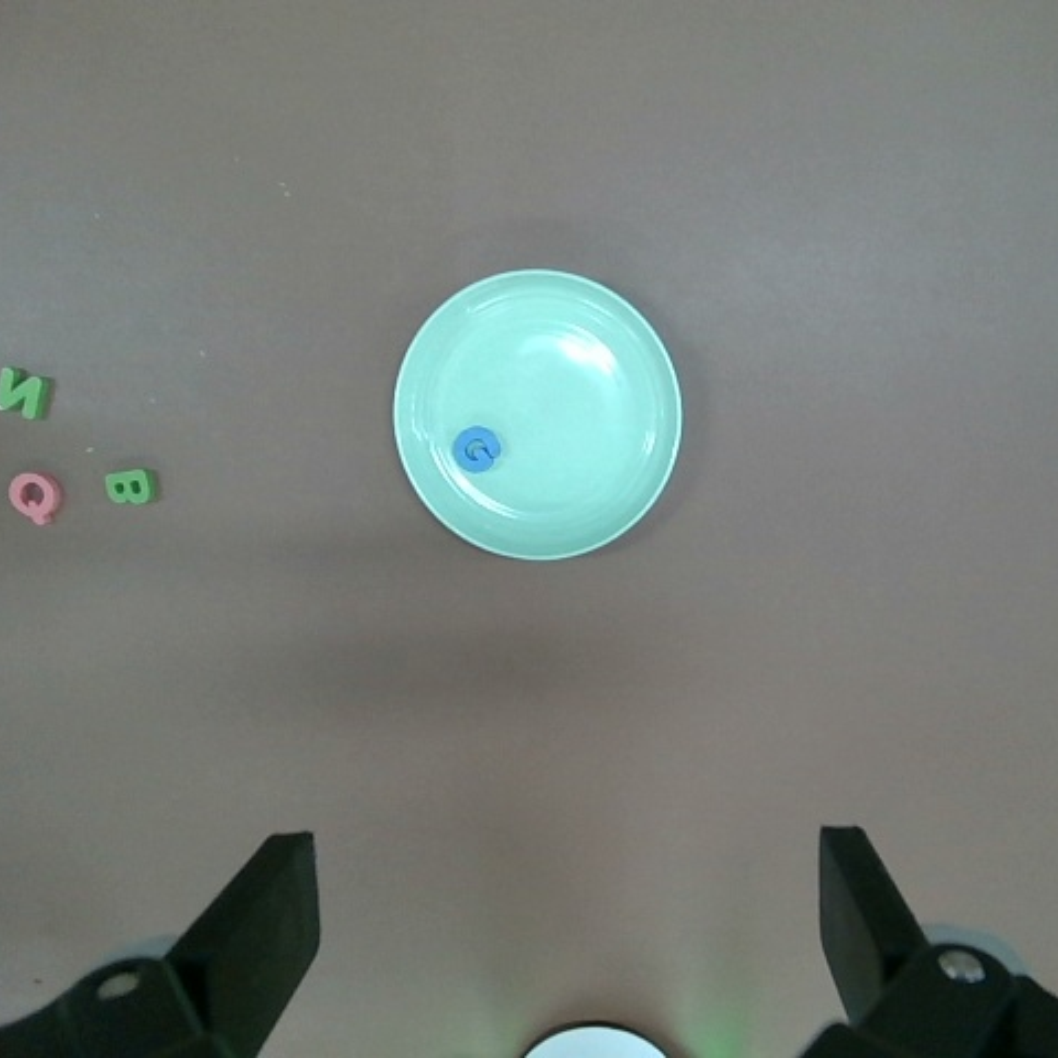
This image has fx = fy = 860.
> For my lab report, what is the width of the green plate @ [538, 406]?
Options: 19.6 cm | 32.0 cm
19.6 cm
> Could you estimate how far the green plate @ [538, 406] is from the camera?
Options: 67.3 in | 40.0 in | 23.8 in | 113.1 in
23.8 in
